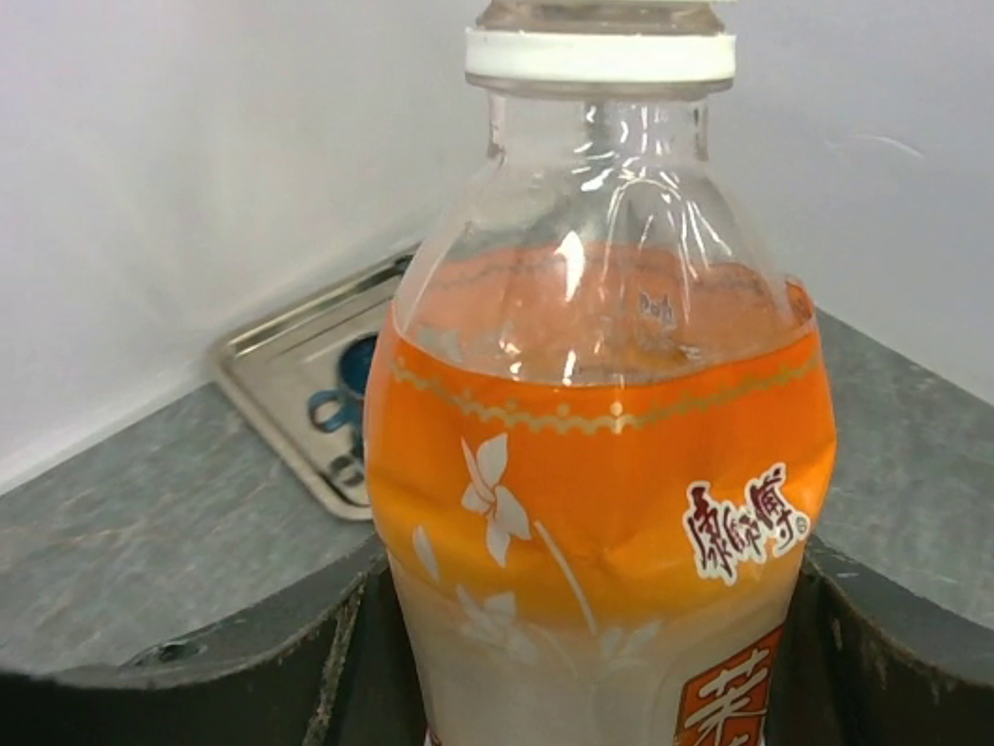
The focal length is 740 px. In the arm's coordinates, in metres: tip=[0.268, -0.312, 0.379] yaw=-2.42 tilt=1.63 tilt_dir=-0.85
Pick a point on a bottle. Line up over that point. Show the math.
Bottle: at (599, 424)
Spot straight below the gripper: (599, 514)
Offset right in the image ≈ -0.003 m
Offset up in the image ≈ -0.035 m (measured parallel to the ground, though from here the point appears above the landing spot)
Image right, in the arm's axes = (cos(yaw), sin(yaw)) = (cos(-2.42), sin(-2.42)) = (-0.751, -0.661)
Image up, in the arm's axes = (-sin(yaw), cos(yaw)) = (0.661, -0.751)
Move = offset right × image right + offset up × image up = -0.003 × (-0.751, -0.661) + (-0.035) × (0.661, -0.751) = (-0.021, 0.028) m
Target = tip + move = (0.268, -0.312) + (-0.021, 0.028) = (0.247, -0.284) m
Distance to move = √((-0.021)² + 0.028²) = 0.035 m
Lined up to begin with (within 0.02 m)? 0.035 ≥ 0.02, so no
